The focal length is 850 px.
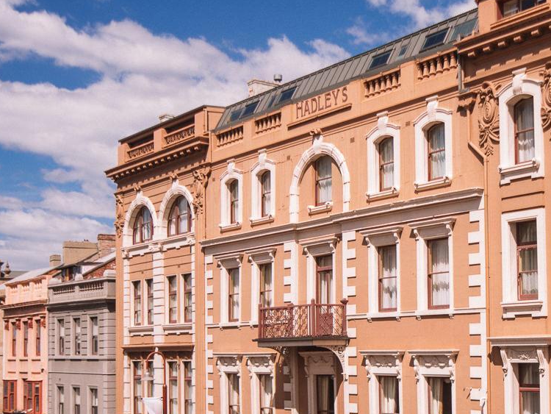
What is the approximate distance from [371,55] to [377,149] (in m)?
4.33

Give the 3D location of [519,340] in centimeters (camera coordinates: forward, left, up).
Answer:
(2040, -605, -328)

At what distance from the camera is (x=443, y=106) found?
24.0 metres

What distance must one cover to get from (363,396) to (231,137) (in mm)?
12237

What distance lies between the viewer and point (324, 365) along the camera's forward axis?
27659mm

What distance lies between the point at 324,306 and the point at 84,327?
2041cm

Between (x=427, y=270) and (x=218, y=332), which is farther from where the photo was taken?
(x=218, y=332)

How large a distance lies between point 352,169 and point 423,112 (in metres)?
3.45

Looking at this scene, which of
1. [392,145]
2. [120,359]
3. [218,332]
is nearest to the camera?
[392,145]

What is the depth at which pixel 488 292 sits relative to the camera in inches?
857

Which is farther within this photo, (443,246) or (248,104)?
(248,104)

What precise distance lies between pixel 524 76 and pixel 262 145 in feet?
39.8

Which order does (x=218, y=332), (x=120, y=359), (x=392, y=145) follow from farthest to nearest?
(x=120, y=359)
(x=218, y=332)
(x=392, y=145)

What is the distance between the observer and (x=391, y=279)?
83.5ft

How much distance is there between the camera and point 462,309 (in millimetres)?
22426

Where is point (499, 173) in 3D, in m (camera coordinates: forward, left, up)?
(21.75, -5.82, 0.87)

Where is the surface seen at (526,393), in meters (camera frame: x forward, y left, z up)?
(20.60, -6.32, -4.69)

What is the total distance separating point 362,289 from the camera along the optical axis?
1026 inches

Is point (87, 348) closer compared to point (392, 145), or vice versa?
point (392, 145)

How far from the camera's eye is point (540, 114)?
2083 centimetres

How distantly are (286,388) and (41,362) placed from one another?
969 inches

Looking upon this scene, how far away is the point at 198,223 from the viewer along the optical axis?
1360 inches

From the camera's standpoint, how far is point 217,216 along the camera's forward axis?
33.8 metres
